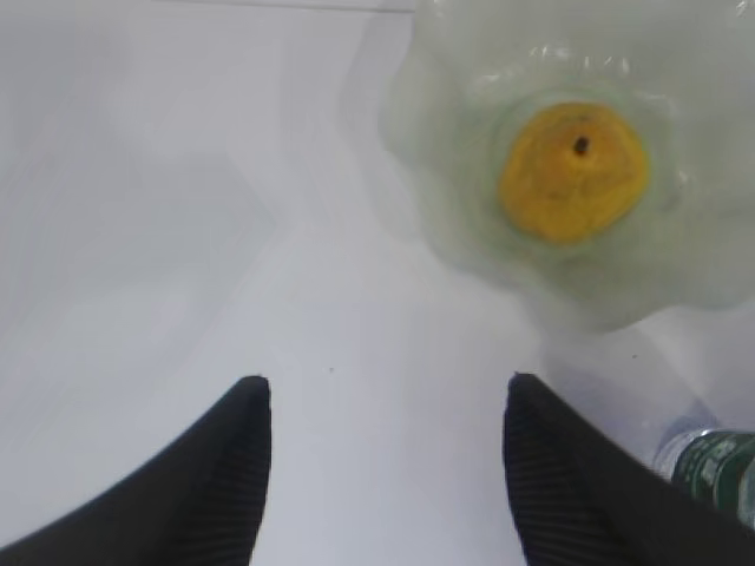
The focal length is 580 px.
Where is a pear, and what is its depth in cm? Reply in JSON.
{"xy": [572, 171], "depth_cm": 25.6}
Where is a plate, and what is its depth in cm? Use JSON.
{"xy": [471, 252], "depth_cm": 32.9}
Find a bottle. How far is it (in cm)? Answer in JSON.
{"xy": [714, 466], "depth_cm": 24.9}
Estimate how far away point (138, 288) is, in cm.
32.4
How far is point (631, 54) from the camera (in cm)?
33.6
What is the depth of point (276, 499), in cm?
29.9
